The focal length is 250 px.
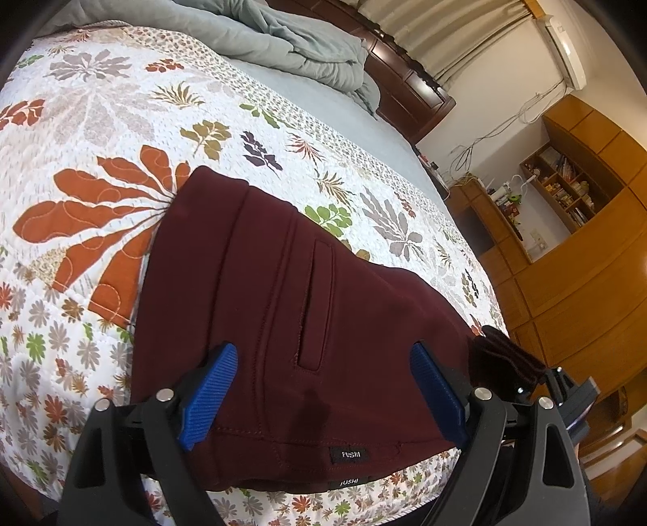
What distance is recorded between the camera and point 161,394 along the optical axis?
62mm

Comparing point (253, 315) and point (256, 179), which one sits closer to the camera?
point (253, 315)

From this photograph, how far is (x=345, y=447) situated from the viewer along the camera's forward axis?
123 millimetres

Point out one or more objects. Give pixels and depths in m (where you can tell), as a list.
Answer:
- grey duvet (283, 41)
- welt pocket (316, 304): 0.160 m
- maroon pants (291, 308): 0.147 m

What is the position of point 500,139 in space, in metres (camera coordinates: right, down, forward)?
(1.739, -1.317, 1.674)

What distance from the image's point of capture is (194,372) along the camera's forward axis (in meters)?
0.078

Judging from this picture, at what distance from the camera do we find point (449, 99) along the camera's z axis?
141.7 cm

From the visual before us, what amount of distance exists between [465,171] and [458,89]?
867 mm

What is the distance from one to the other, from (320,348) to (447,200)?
8.138 ft

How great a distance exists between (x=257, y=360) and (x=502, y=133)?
2715 millimetres

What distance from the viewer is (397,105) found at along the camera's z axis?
1468mm

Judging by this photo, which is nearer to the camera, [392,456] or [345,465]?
[345,465]

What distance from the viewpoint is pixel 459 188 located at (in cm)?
207.1

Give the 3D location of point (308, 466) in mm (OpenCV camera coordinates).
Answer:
(-7, 100, 101)

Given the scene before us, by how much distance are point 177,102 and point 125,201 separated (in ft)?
0.652

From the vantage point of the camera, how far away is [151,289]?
0.331 feet

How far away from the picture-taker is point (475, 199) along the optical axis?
188.7 cm

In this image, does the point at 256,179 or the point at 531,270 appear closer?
the point at 256,179
